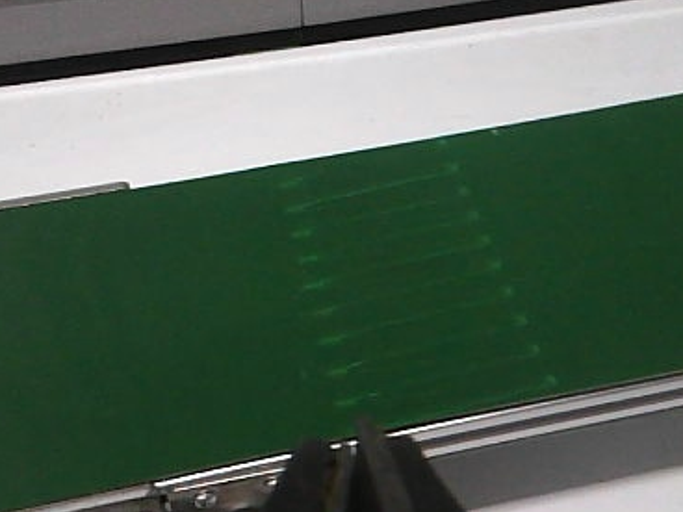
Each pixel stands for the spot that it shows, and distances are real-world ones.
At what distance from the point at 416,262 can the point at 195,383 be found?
102 millimetres

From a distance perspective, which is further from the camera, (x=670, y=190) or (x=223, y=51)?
(x=223, y=51)

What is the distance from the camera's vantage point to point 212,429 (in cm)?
32.2

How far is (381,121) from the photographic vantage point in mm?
538

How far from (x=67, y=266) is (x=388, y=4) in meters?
0.305

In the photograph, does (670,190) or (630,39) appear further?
(630,39)

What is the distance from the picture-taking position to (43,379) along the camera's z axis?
0.341 metres

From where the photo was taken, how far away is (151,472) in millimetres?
312

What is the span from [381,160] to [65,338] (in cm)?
15.8

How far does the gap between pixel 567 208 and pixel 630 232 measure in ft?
0.092

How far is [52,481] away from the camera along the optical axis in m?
0.311

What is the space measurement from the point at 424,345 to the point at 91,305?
0.133m

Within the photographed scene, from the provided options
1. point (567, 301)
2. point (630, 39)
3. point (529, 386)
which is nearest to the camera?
point (529, 386)

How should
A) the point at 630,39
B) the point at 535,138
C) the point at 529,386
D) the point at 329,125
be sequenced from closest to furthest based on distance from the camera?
the point at 529,386 < the point at 535,138 < the point at 329,125 < the point at 630,39

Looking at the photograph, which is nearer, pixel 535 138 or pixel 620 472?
pixel 620 472

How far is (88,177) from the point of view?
515 millimetres

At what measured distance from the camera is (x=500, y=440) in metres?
0.333

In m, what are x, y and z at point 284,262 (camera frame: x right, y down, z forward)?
(-0.023, 0.003, 0.375)

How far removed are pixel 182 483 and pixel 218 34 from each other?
352mm

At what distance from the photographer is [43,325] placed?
0.358 meters

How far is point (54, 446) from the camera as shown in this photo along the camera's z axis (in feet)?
1.052

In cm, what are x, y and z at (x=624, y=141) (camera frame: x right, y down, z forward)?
(12.8, -5.2, 41.5)

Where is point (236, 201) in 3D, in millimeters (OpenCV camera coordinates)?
(-46, -24, 401)
